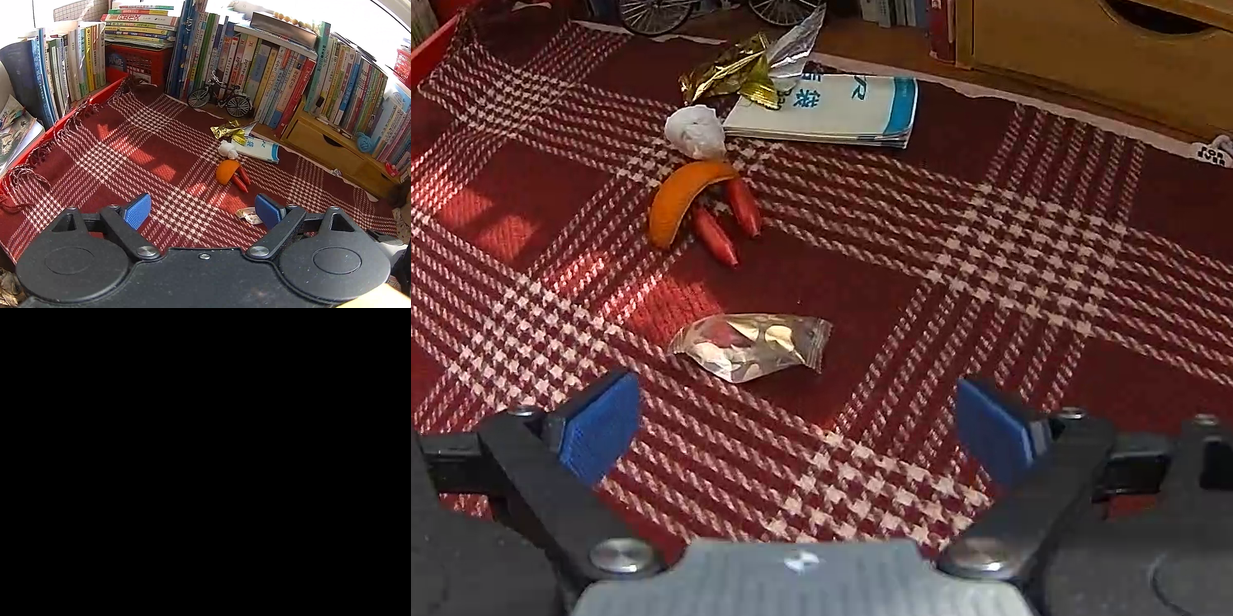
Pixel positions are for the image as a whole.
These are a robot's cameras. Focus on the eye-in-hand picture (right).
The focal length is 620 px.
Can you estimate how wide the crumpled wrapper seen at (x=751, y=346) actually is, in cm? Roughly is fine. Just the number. 3
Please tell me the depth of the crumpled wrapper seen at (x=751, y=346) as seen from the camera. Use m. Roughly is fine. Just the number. 0.27
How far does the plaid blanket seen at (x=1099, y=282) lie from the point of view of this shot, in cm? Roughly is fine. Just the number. 28
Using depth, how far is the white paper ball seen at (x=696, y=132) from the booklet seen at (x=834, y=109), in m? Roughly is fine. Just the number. 0.09
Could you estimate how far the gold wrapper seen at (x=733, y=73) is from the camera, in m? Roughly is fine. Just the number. 0.41
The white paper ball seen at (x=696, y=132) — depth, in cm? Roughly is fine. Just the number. 34
